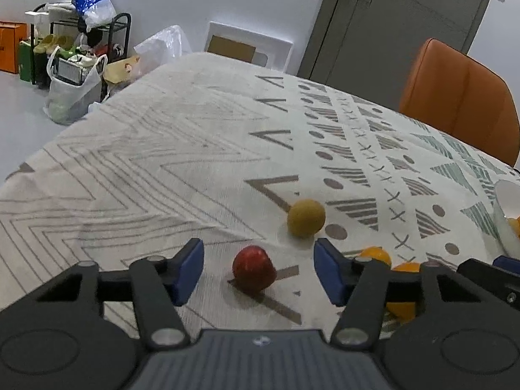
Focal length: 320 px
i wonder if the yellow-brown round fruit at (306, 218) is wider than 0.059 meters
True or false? False
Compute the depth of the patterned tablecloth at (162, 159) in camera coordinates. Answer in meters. 0.231 meters
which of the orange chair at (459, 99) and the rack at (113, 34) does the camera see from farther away The rack
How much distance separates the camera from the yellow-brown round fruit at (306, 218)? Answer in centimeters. 20.7 centimeters
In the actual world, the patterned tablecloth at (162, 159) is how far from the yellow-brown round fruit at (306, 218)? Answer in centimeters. 11.5 centimeters
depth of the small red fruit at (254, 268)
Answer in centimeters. 16.0 centimeters
